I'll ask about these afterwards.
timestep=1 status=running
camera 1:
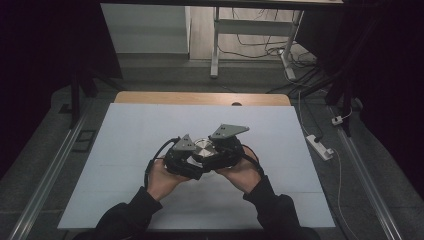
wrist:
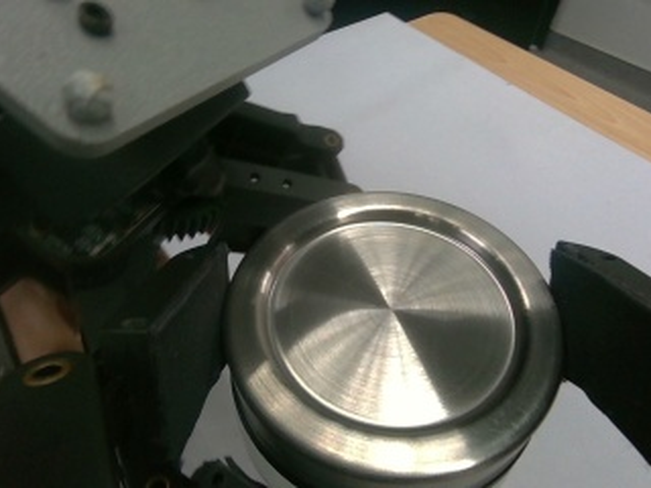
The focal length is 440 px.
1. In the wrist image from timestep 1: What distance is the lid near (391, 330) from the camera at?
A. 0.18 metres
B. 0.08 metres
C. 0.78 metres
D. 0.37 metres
B
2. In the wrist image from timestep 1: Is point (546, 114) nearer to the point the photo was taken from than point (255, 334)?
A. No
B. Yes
A
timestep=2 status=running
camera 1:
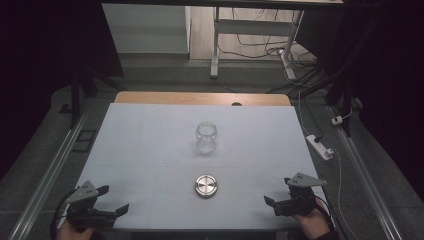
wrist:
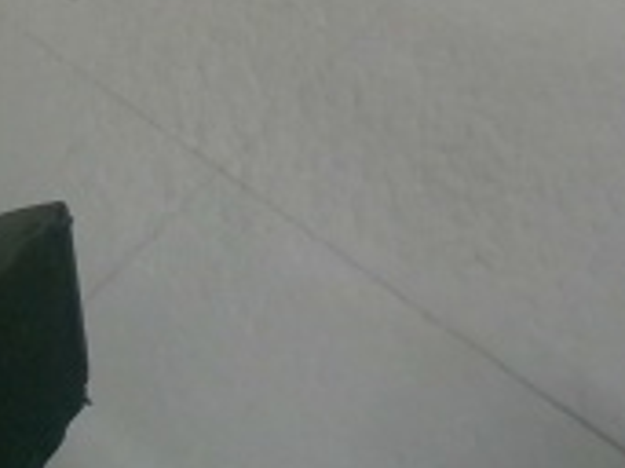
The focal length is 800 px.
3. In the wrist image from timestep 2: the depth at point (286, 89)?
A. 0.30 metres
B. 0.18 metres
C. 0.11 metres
B
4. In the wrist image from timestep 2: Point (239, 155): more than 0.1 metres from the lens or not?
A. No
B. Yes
B
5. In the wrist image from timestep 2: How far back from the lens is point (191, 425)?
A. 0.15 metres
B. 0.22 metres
A
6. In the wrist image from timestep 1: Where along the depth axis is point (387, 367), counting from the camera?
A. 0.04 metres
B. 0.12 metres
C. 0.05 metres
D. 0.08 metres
D
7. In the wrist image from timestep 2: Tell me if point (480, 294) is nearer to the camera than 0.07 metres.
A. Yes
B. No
B
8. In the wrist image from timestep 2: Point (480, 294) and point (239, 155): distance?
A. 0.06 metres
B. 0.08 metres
A
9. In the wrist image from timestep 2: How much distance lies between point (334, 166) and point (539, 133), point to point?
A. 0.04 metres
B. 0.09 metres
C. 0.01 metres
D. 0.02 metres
A
